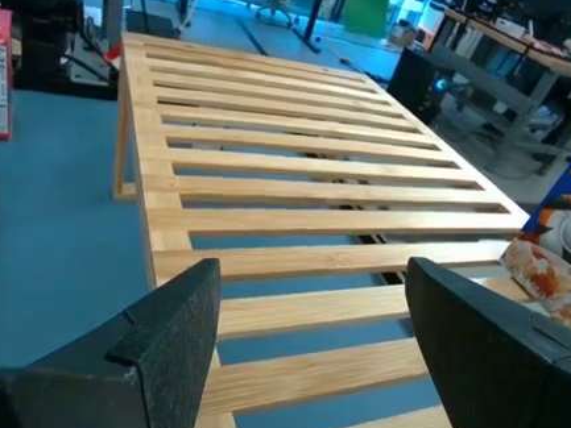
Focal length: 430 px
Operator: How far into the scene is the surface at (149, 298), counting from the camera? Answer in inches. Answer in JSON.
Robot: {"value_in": 3.2}
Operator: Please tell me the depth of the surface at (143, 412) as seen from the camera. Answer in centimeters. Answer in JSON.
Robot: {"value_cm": 6.2}
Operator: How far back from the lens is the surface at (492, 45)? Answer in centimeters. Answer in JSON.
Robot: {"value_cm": 354.7}
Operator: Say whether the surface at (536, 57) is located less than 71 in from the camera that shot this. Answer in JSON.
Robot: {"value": false}
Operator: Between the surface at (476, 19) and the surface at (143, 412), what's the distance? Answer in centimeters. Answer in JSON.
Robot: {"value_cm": 399.5}
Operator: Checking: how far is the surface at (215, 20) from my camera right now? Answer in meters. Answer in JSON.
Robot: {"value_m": 4.238}
